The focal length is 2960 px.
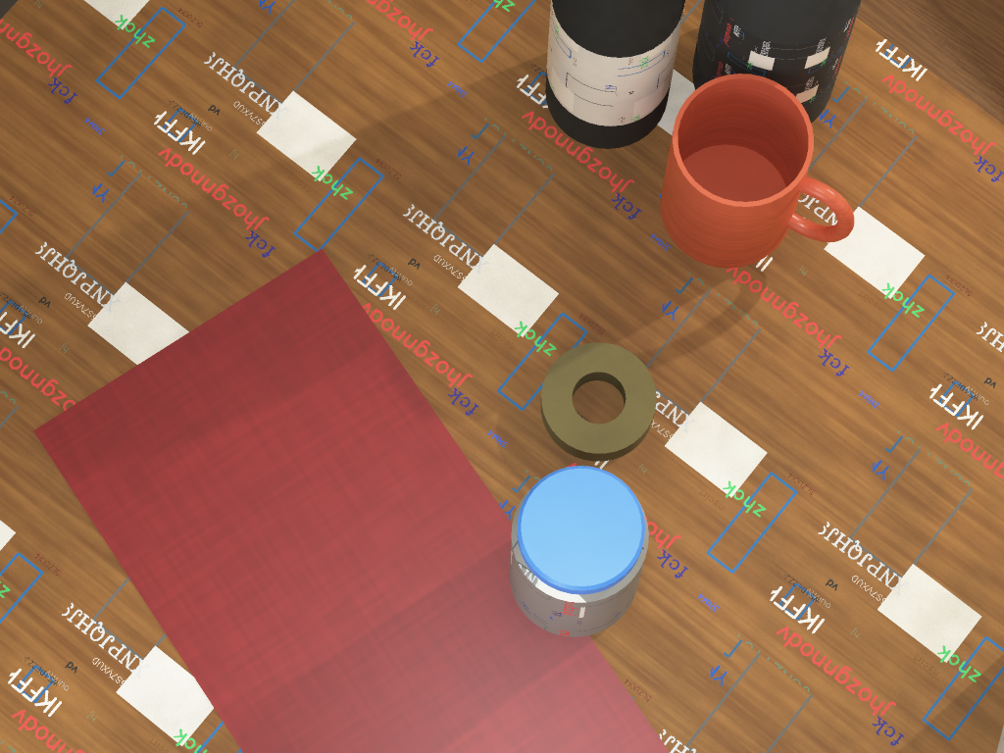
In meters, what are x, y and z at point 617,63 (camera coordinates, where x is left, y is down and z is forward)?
(-0.065, -0.178, 1.683)

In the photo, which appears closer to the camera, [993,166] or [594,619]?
[594,619]

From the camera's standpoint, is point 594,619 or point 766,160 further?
point 766,160

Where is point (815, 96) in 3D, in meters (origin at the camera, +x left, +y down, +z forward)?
(-0.187, -0.167, 1.773)

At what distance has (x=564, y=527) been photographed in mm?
1623

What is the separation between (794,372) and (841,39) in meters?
0.208

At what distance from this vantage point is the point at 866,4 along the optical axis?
2.658m

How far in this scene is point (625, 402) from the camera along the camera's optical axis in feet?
5.795

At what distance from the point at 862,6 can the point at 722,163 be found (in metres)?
0.887

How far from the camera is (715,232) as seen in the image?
174.1 centimetres

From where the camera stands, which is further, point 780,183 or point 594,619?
point 780,183

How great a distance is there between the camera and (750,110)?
175.6cm

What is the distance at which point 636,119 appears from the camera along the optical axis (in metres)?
1.780

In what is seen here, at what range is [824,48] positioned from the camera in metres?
1.692

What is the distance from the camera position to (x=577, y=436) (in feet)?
5.744

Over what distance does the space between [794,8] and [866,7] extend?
3.462ft

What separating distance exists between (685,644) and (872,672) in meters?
0.110
